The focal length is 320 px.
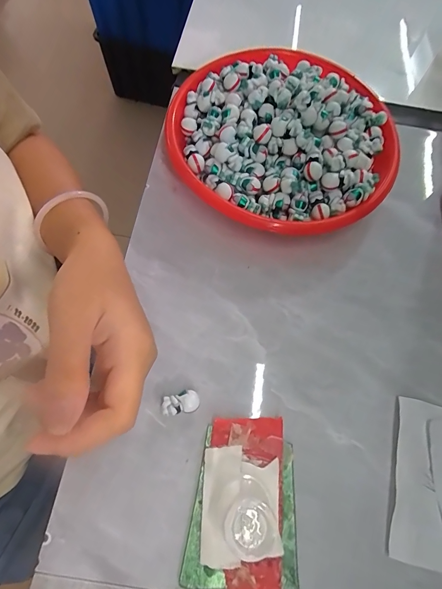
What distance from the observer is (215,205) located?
0.242 m

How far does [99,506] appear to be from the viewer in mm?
193

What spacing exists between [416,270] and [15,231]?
331 millimetres

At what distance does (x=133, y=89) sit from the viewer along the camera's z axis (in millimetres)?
1288

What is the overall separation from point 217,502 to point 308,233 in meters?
0.195

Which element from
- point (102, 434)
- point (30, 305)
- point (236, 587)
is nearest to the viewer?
point (102, 434)

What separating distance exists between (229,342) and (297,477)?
0.098 m

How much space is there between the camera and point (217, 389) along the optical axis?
0.722 ft

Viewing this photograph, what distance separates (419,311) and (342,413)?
0.105 meters

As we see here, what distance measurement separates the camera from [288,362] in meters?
0.230

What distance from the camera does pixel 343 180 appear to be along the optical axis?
244 mm

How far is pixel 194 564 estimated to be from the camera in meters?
0.184

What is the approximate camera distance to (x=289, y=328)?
0.238 meters

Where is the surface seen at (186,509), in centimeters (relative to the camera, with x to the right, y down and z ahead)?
(-2.1, 13.3, 19.5)

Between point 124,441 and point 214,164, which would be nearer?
point 124,441

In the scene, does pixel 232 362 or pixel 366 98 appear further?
pixel 366 98

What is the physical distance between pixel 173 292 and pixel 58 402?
0.389 feet

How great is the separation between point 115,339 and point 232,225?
5.06 inches

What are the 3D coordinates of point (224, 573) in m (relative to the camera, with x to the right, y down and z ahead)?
(0.002, 0.162, 0.183)

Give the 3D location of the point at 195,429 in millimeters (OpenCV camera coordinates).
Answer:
(-17, 90, 211)

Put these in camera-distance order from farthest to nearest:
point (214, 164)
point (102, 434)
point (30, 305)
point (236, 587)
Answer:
1. point (30, 305)
2. point (214, 164)
3. point (236, 587)
4. point (102, 434)

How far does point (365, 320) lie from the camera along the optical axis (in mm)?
246

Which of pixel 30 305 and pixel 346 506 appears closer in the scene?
pixel 346 506
